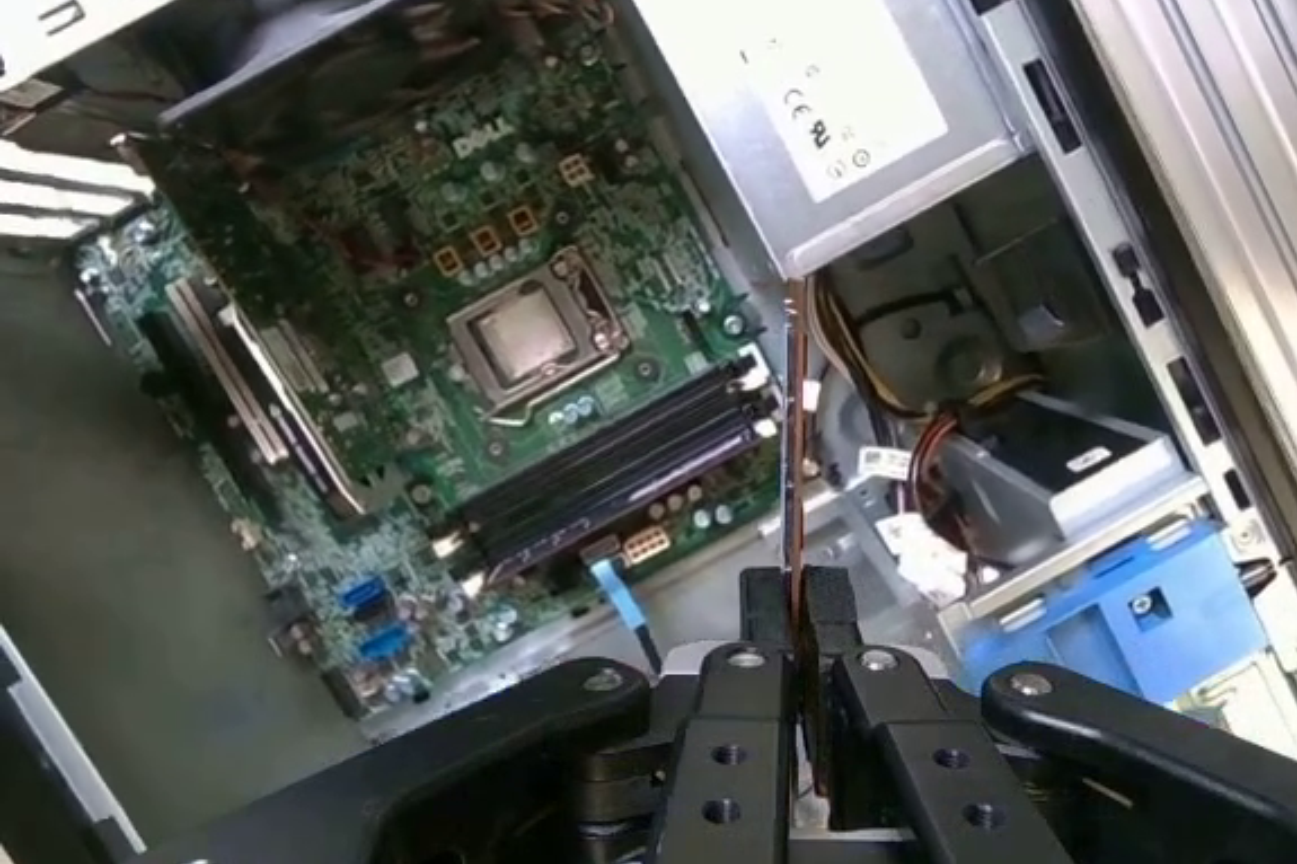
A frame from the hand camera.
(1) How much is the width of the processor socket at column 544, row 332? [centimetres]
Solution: 6.8 cm or so.
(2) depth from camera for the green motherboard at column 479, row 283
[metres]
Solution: 0.389 m or so.
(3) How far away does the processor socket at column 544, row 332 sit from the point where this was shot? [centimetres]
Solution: Looks like 38.7 cm.
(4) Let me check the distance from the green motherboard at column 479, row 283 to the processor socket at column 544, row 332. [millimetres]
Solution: roughly 36 mm
